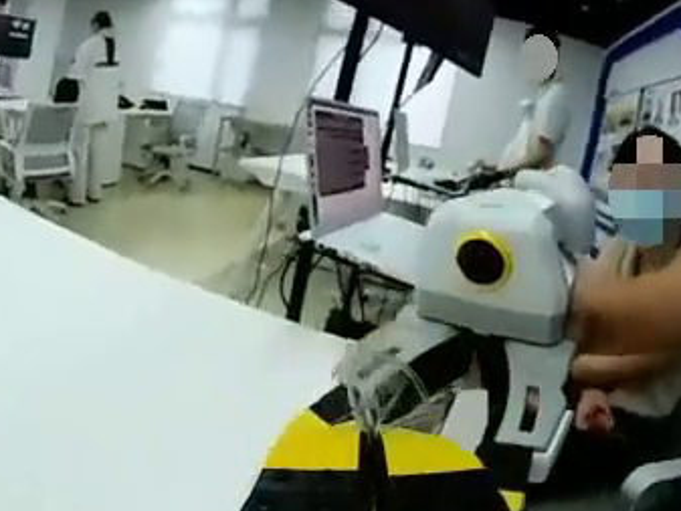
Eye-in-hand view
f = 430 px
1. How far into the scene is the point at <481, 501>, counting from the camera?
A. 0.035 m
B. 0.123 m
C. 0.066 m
C
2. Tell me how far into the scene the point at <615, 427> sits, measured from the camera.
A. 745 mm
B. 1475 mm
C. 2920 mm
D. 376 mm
A
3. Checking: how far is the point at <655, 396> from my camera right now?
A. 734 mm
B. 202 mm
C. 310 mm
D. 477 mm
A
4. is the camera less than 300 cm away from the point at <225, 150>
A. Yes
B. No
B
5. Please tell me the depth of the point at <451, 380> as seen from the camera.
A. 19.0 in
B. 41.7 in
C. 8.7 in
C
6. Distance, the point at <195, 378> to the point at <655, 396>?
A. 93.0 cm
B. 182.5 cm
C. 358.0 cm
A
